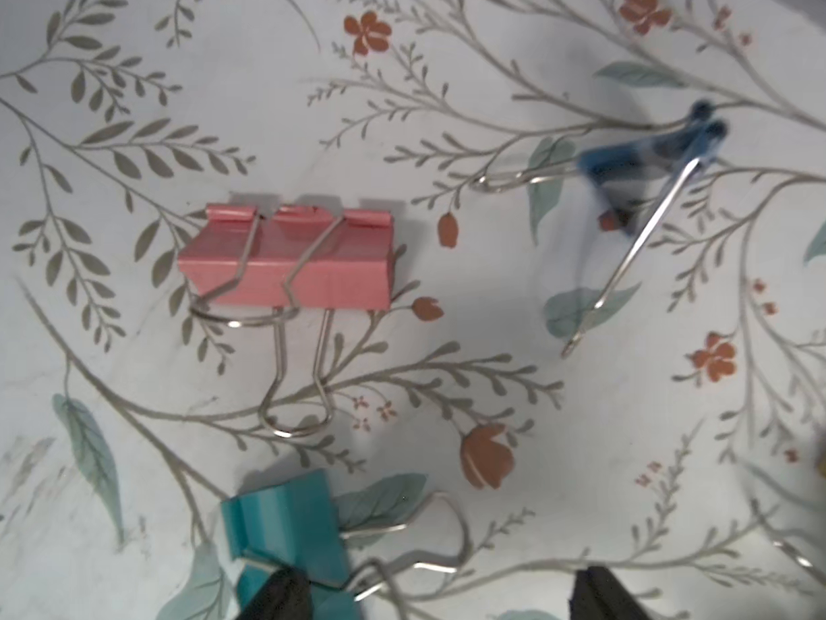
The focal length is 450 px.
**Question:** In this wrist-cam shot, is the pink binder clip at x=244, y=268 right of the fingers?
**Answer:** no

**Question:** in gripper-cam coordinates, is the pink binder clip at x=244, y=268 an up move or a down move?
**Answer:** To aim directly at the pink binder clip at x=244, y=268, the end effector must shift, in its own camera frame, up.

**Question:** Would a 10 cm advance of the TCP along its approach vector fall short of the pink binder clip at x=244, y=268?
**Answer:** no

